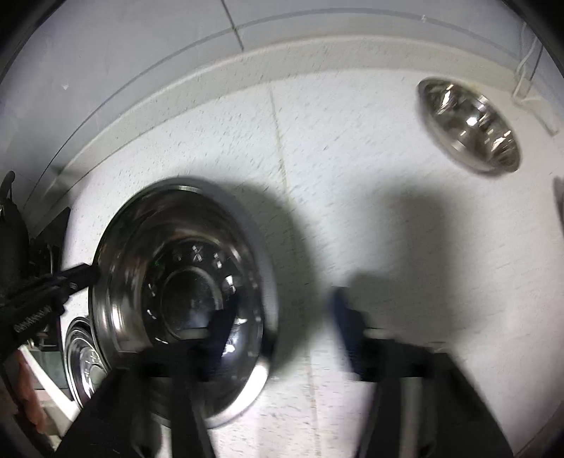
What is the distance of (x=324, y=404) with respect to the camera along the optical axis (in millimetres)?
144

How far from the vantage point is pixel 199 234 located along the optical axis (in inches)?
6.98

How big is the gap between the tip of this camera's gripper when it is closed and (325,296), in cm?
5.8

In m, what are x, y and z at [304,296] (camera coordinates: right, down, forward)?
(0.017, 0.051, 0.179)

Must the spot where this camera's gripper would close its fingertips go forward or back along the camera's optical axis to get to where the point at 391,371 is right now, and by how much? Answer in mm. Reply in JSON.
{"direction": "back", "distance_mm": 70}

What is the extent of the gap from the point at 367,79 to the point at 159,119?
34.4 cm

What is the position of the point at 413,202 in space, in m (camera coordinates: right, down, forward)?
(0.123, -0.032, 0.178)

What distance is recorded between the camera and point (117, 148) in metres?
0.315

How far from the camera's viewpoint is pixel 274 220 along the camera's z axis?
203 mm

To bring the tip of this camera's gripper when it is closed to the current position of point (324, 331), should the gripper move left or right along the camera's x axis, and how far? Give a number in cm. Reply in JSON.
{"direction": "right", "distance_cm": 3.2}

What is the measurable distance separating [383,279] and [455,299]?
0.076 meters

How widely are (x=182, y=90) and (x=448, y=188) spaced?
382 mm

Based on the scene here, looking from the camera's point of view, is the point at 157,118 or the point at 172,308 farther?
the point at 157,118

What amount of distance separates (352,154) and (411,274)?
131 millimetres

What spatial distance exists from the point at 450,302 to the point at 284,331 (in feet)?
0.497

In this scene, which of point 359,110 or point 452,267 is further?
point 359,110

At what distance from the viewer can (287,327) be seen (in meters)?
0.173

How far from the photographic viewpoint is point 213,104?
0.926 ft

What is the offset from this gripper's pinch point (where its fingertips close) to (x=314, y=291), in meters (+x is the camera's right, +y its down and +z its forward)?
(0.025, 0.011, 0.048)

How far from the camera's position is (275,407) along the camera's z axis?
0.151 m

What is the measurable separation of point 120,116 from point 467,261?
1.732 ft

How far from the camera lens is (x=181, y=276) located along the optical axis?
0.181 metres

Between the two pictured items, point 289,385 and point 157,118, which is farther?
point 157,118

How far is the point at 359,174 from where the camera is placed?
0.647 ft

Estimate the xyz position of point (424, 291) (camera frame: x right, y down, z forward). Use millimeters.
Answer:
(121, 48, 153)
